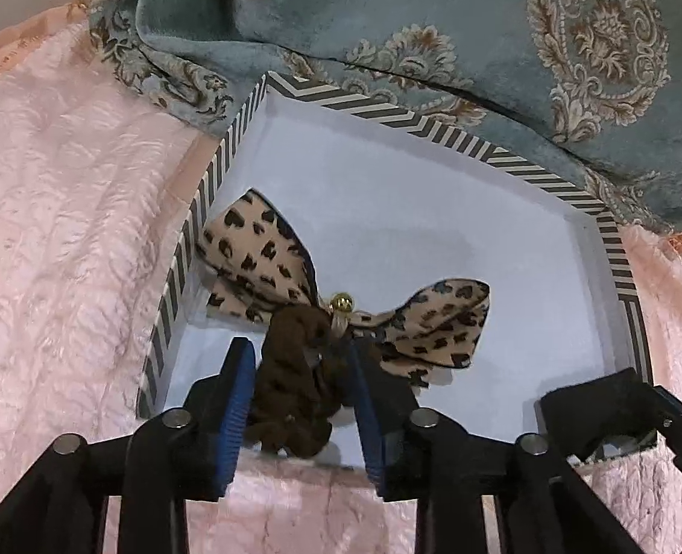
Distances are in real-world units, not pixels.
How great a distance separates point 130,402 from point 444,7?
34.3 cm

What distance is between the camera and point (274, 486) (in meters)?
0.141

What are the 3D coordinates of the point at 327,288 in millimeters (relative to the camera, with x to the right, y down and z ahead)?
(-7, 6, 195)

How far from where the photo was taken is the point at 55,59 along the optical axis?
0.216 meters

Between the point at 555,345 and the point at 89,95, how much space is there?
1.312 ft

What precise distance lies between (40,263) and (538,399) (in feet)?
1.006

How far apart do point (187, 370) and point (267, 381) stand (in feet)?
0.163

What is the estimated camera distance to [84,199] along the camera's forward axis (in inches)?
6.95

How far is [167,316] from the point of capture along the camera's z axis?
0.446 feet

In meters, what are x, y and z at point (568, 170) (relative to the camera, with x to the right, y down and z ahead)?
(0.229, -0.100, 0.308)

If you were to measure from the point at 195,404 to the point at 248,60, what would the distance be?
25.8cm

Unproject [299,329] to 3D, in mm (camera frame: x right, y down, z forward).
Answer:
(-16, 21, 147)

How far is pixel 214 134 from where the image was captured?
232 mm

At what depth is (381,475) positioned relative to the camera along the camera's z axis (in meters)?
0.072

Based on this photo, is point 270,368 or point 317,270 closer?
point 270,368

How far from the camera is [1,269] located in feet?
0.475

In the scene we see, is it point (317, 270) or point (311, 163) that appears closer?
point (317, 270)

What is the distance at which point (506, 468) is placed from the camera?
0.221 ft

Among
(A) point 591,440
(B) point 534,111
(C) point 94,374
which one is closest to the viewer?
(C) point 94,374

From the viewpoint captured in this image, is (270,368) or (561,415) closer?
(270,368)

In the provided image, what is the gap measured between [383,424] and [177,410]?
0.156 feet

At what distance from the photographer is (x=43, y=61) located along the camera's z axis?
0.211m

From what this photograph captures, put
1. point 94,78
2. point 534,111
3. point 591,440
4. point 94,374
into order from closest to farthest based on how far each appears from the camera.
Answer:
point 94,374
point 591,440
point 94,78
point 534,111
